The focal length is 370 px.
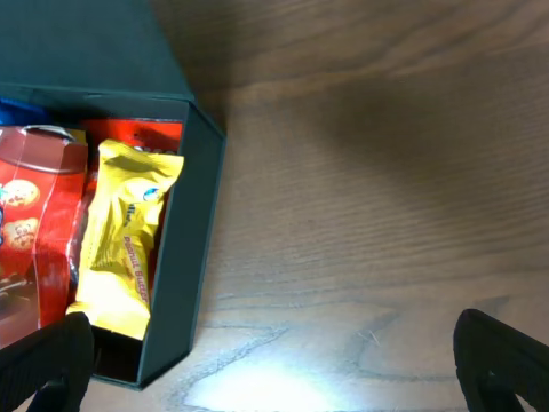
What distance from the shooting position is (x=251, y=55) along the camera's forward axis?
0.32 meters

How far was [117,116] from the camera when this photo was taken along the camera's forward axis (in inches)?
10.88

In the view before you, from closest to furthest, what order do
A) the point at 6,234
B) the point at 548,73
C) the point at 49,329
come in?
the point at 49,329, the point at 6,234, the point at 548,73

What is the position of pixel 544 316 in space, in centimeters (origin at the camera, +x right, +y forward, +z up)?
(19.1, 26.3, -7.8)

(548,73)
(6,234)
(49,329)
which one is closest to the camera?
(49,329)

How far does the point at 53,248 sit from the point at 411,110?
279 mm

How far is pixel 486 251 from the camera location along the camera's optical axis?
27.4 centimetres

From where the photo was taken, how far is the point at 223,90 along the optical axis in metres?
0.32

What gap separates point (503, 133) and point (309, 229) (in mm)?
163

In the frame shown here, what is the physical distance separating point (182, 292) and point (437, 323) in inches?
7.33

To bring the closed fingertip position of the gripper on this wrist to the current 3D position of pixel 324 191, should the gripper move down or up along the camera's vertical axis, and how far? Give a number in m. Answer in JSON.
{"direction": "up", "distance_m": 0.046}

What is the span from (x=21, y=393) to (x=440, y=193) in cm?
27.9

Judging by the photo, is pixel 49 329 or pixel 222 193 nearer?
pixel 49 329

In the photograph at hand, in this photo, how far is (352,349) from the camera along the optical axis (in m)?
0.28

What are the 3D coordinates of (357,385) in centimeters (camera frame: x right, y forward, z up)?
(6.2, 27.7, -13.3)

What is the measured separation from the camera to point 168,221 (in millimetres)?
222

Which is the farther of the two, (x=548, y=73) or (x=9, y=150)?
(x=548, y=73)

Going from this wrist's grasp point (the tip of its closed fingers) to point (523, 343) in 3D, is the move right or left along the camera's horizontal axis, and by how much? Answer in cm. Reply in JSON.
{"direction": "right", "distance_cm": 5.0}

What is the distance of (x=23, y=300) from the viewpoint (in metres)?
0.23

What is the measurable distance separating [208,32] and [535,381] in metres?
0.33

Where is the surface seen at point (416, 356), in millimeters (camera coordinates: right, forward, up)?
(104, 273, -110)

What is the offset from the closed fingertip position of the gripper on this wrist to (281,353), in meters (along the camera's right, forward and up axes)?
(0.008, 0.192, -0.079)

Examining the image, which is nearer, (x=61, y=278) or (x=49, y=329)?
(x=49, y=329)

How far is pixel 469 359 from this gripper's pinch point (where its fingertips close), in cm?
4.9

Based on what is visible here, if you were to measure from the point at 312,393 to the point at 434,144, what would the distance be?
211mm

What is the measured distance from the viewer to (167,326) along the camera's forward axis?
0.796 feet

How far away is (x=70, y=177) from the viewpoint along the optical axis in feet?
0.81
